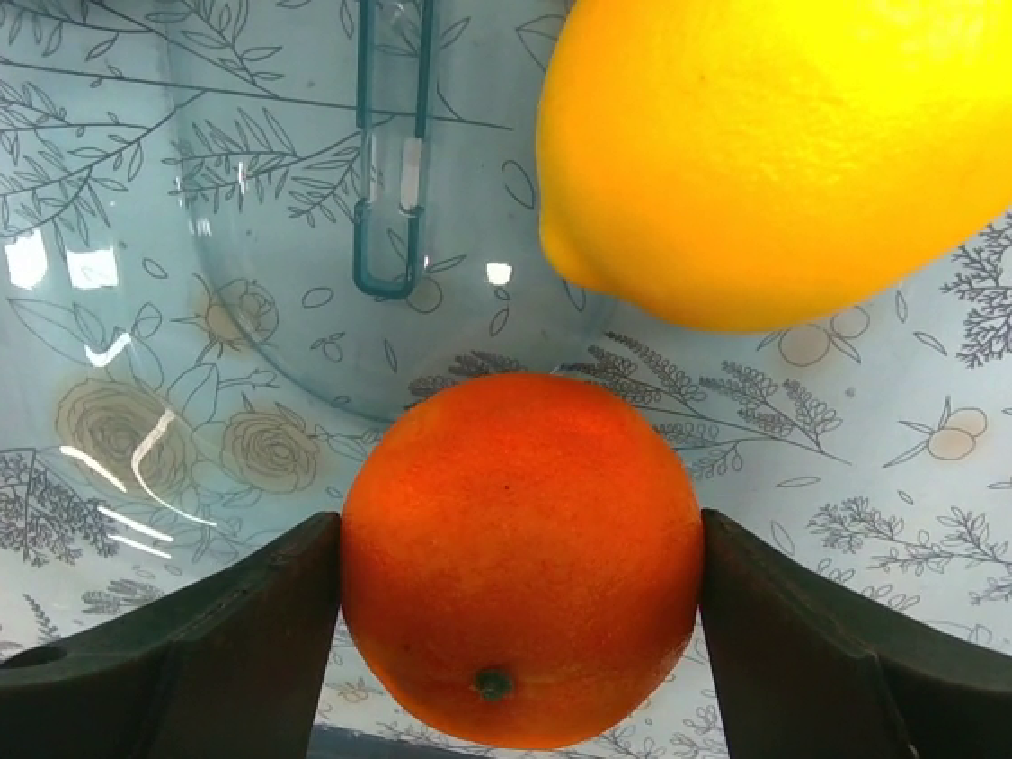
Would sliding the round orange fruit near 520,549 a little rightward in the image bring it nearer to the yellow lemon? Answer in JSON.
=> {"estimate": "yes"}
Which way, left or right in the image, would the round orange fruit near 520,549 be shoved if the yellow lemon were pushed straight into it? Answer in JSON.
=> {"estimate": "left"}
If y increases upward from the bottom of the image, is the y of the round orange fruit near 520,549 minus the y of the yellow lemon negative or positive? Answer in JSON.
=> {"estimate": "negative"}
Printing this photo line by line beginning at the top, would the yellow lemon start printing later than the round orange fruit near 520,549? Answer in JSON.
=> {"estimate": "no"}
